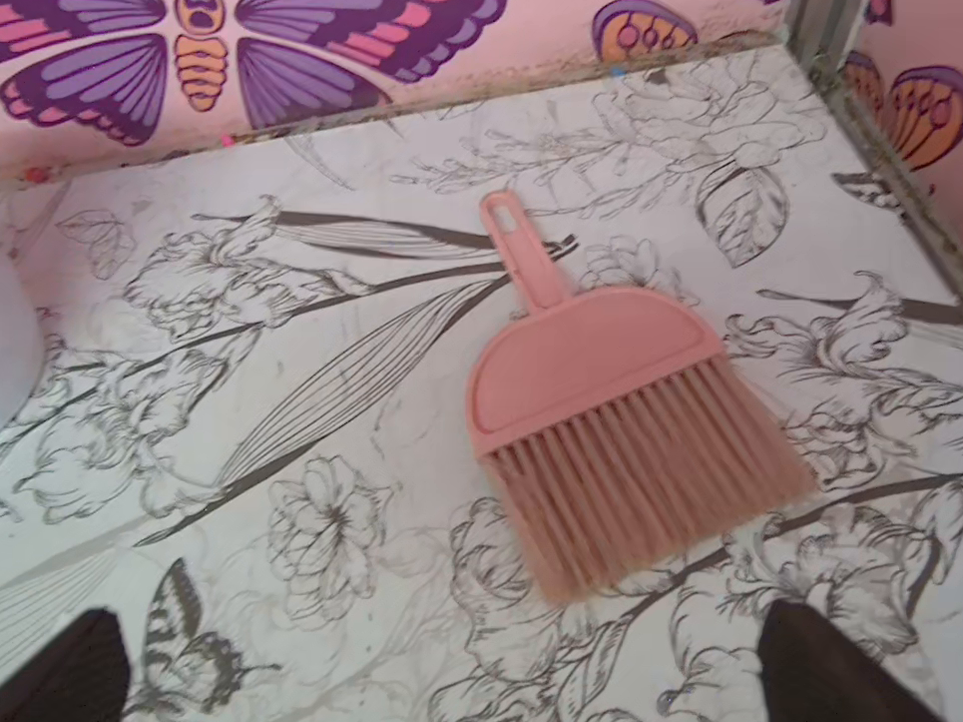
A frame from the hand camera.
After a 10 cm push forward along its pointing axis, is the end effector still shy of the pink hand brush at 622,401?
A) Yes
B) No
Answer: A)
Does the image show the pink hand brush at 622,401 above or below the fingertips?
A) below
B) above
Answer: B)
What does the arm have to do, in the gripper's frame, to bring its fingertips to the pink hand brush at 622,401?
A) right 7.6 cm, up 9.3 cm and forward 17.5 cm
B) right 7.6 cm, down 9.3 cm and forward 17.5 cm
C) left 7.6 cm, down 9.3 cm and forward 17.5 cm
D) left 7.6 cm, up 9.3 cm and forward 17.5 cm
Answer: B)
